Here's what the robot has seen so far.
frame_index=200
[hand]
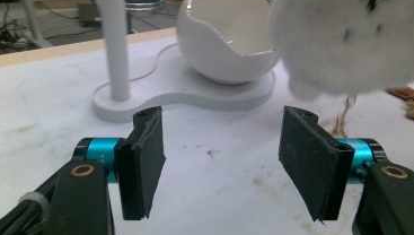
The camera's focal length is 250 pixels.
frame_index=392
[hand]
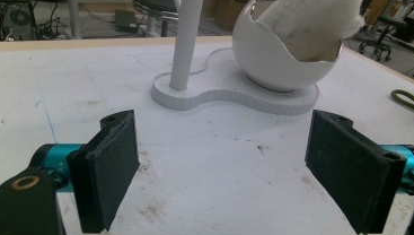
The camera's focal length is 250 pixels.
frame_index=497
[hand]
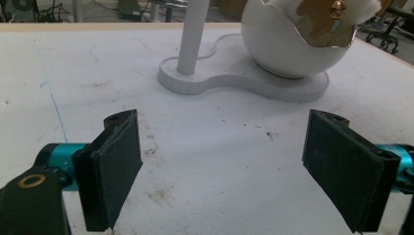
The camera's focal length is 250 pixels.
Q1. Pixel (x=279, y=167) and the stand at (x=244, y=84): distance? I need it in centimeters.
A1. ~12.1 cm.

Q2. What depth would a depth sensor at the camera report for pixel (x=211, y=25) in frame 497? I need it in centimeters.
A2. ~46.2 cm.

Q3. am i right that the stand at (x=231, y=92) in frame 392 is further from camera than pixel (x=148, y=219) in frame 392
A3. Yes.

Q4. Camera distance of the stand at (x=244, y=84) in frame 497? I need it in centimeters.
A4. ~30.0 cm.

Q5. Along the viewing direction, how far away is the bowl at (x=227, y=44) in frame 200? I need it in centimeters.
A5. ~25.1 cm.

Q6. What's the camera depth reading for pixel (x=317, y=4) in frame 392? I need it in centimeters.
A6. ~25.1 cm.

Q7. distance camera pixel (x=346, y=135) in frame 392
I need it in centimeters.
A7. ~8.3 cm.

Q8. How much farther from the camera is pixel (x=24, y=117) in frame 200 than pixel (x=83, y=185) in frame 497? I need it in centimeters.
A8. 17.0 cm.

